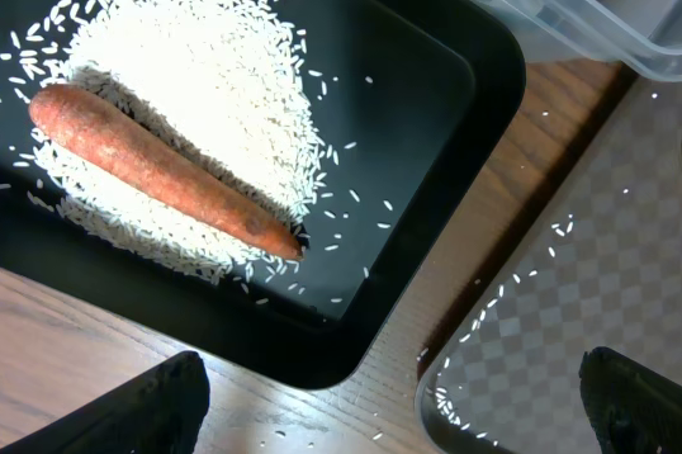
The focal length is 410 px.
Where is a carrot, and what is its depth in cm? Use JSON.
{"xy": [79, 119], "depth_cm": 16.8}
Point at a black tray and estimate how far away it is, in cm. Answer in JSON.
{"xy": [426, 118], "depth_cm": 20.6}
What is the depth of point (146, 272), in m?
0.212
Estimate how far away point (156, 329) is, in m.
0.186
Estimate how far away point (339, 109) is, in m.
0.201
